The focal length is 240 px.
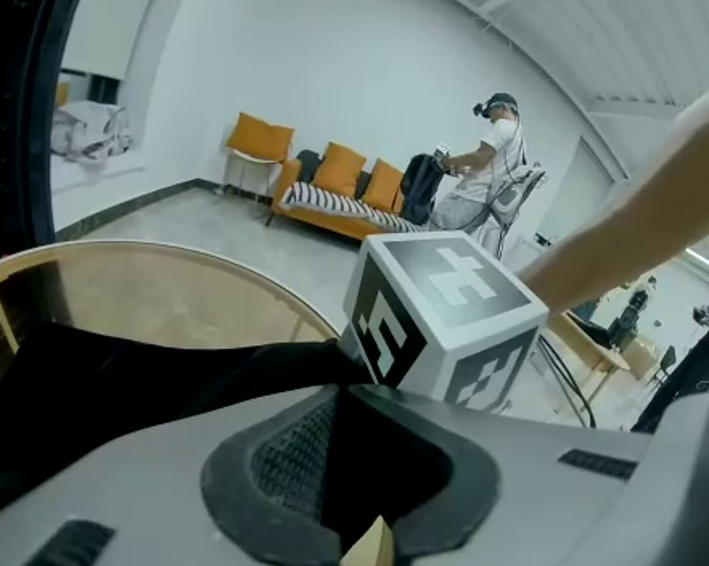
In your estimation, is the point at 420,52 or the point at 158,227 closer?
the point at 158,227

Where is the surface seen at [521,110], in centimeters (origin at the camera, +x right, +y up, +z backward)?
(196.8, 195.7, -211.5)

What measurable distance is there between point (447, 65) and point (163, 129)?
2.602 metres

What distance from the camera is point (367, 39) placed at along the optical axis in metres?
1.646

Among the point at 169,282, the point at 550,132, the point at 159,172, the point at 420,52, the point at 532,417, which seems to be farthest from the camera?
the point at 550,132

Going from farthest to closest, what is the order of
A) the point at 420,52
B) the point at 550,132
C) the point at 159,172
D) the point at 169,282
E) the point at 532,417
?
the point at 550,132 > the point at 420,52 > the point at 159,172 > the point at 532,417 > the point at 169,282

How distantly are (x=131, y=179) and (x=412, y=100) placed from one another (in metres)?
2.441

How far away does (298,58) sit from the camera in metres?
1.658

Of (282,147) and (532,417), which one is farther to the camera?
(282,147)

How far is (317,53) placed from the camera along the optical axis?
5.460ft

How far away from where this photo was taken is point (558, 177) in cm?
259.8

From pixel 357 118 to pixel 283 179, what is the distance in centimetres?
104.6

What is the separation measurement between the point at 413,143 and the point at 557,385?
246.5 centimetres

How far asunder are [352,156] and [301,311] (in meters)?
2.050

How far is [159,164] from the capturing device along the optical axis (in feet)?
4.159

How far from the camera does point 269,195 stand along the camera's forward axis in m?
2.261

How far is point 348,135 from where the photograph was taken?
6.888 feet

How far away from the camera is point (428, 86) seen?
193.6 cm

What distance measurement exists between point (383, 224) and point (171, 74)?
1.813 m

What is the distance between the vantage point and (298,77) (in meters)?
1.754

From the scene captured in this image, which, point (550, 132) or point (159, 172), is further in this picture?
point (550, 132)

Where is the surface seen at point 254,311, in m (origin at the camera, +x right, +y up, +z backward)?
(-0.174, -0.051, -0.405)

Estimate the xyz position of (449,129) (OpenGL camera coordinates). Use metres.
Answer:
(1.009, 1.586, -2.175)
